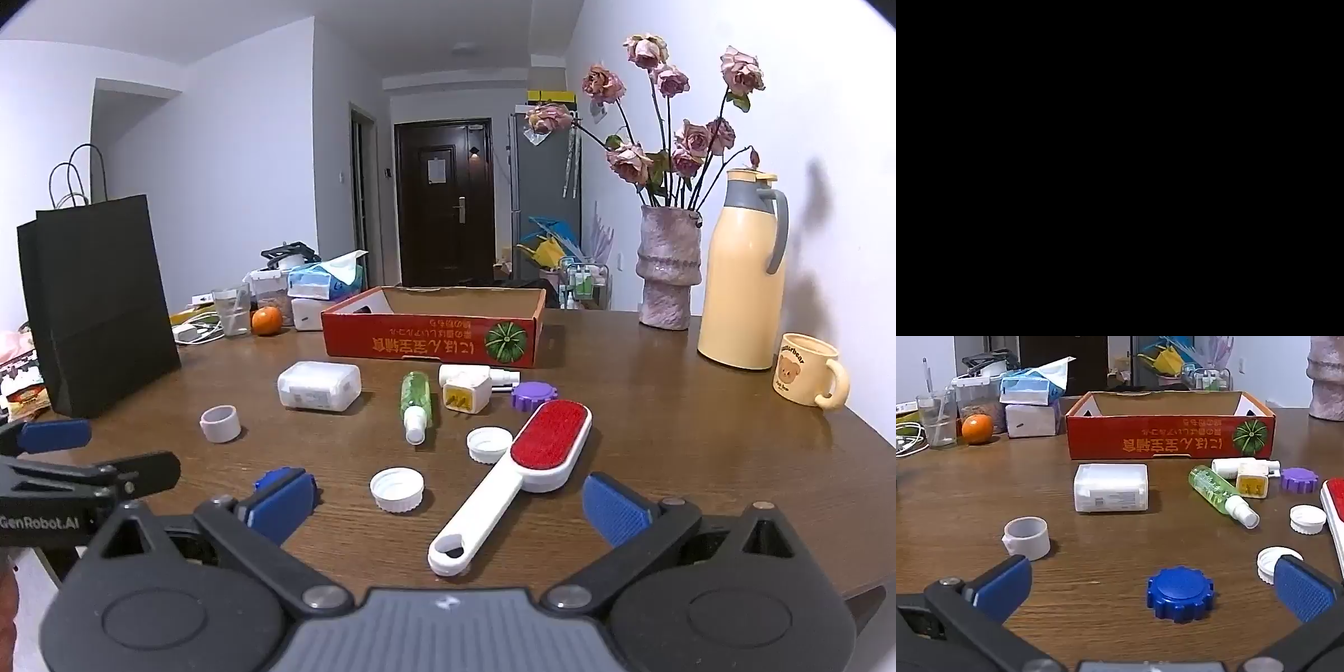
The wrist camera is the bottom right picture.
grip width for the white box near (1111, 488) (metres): 0.084
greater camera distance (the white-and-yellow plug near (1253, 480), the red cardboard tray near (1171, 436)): red cardboard tray
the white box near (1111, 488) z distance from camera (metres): 0.421
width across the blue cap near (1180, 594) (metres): 0.053
